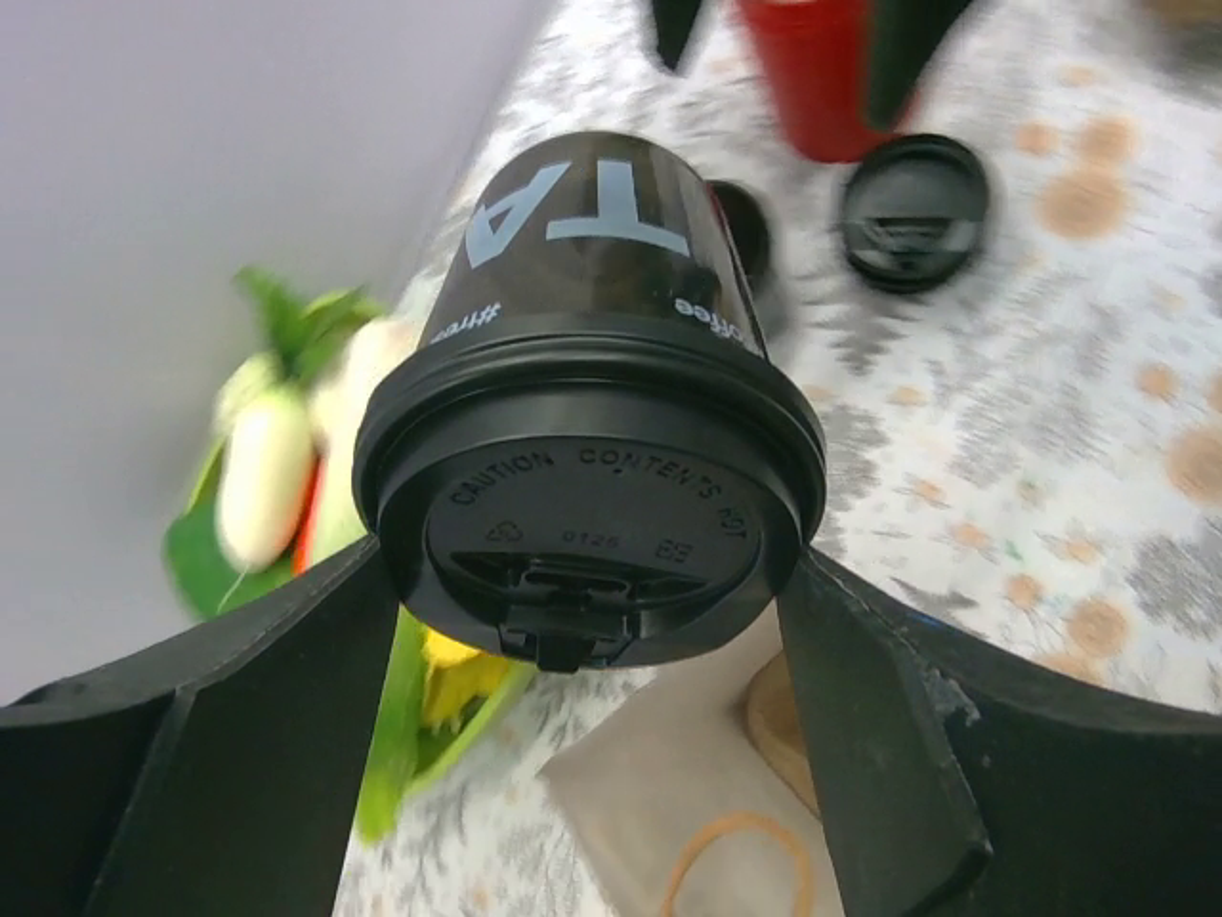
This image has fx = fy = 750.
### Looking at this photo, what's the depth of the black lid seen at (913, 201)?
approximately 18.2 inches

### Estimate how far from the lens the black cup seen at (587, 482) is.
approximately 4.6 inches

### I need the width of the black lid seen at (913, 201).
approximately 3.4 inches

